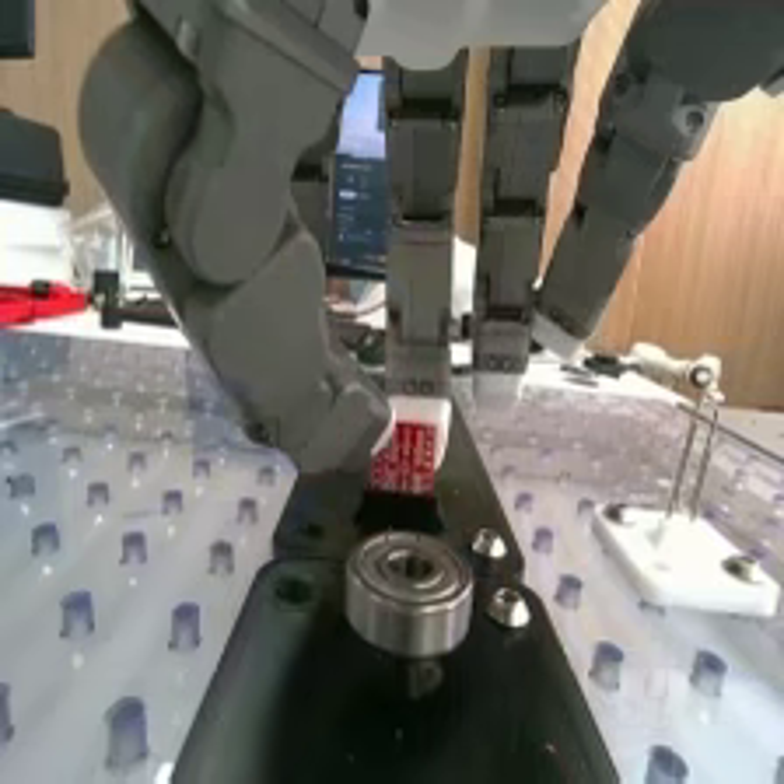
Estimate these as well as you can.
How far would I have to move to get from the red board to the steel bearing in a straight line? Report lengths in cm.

6.6 centimetres.

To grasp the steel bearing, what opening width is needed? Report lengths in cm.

2.2 centimetres.

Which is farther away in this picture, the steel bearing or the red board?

The red board.

